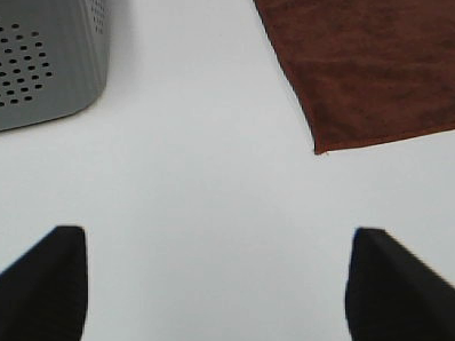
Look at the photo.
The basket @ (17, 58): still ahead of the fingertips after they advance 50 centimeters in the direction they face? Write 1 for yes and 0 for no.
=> 0
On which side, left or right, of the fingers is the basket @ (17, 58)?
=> Left, as far as I can tell.
